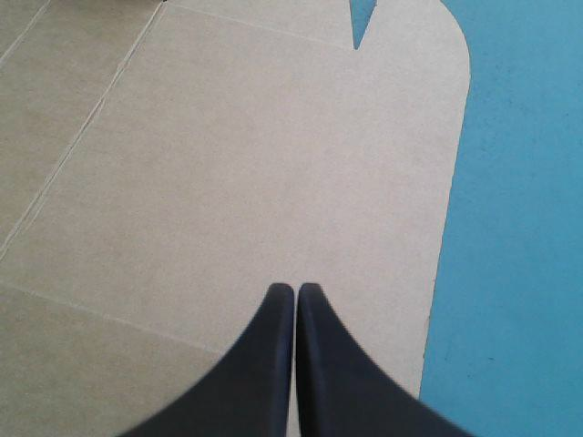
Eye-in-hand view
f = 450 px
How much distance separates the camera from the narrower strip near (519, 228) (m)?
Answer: 0.330 m
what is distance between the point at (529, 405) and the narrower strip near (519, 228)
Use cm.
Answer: 11.9 cm
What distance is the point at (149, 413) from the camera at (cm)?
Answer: 26.2 cm
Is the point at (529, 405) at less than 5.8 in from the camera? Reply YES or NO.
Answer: NO
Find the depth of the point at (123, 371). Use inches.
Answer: 10.7 in
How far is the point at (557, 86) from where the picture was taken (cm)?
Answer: 39.4 cm
